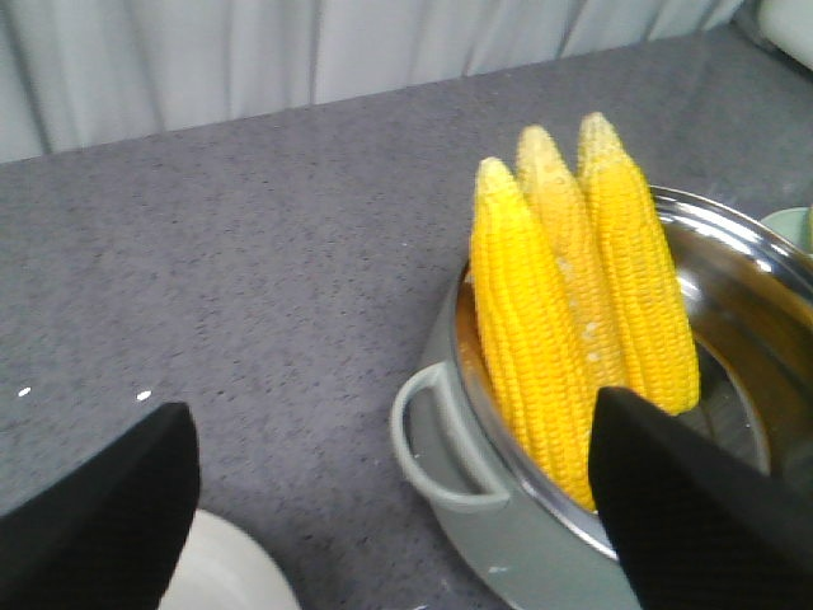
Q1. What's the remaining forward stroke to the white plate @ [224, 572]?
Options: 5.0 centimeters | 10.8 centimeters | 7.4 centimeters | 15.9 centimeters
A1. 15.9 centimeters

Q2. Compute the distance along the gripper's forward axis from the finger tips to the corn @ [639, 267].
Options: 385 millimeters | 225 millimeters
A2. 225 millimeters

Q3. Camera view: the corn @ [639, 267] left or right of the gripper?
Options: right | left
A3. right

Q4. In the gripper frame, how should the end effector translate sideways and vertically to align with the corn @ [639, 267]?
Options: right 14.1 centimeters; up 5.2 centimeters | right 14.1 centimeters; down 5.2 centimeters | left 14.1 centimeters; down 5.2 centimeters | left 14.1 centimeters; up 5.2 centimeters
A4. right 14.1 centimeters; down 5.2 centimeters

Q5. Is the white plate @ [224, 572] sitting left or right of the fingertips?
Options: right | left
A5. left

